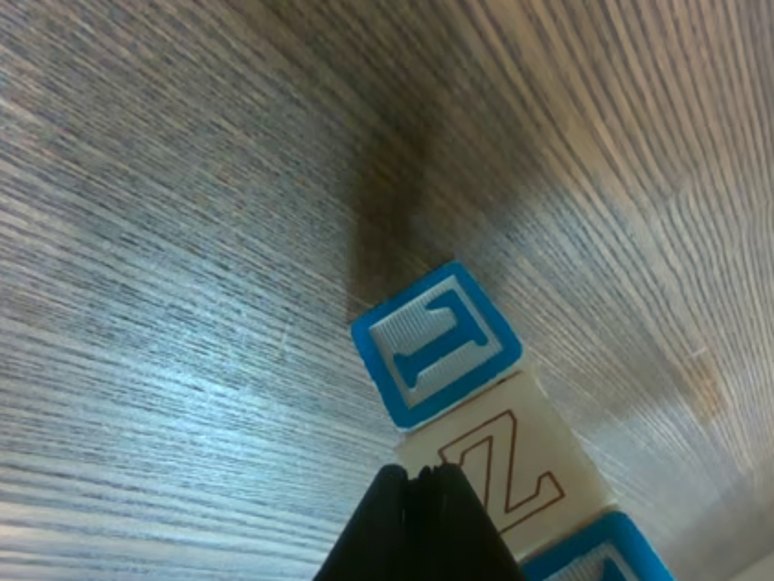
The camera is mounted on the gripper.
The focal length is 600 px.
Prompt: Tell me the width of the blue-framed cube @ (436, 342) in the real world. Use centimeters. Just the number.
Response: 2.9

